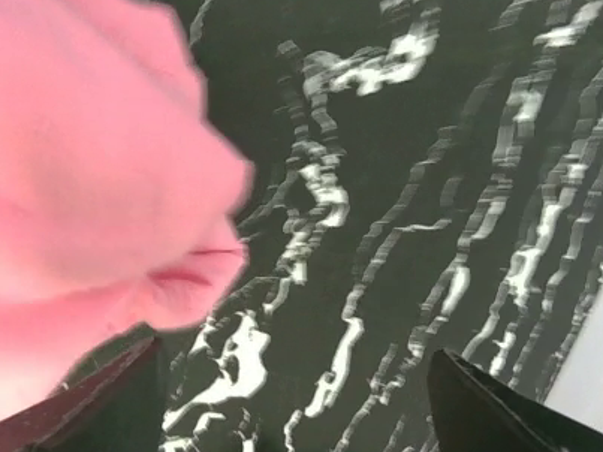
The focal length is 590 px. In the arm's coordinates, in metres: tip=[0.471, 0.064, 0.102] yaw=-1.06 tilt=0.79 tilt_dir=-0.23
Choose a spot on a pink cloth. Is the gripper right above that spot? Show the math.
Pink cloth: at (29, 186)
Where the gripper would land: (197, 299)
Offset right in the image ≈ -0.048 m
Offset up in the image ≈ 0.044 m
Image right, in the arm's axes = (cos(yaw), sin(yaw)) = (cos(-1.06), sin(-1.06)) = (0.489, -0.872)
Image up, in the arm's axes = (-sin(yaw), cos(yaw)) = (0.872, 0.489)
Move = offset right × image right + offset up × image up = -0.048 × (0.489, -0.872) + 0.044 × (0.872, 0.489) = (0.015, 0.063) m
Target = tip + move = (0.471, 0.064) + (0.015, 0.063) = (0.486, 0.127) m
Distance to move = √(0.015² + 0.063²) = 0.065 m
Lined up (within 0.02 m)? 0.065 ≥ 0.02, so no
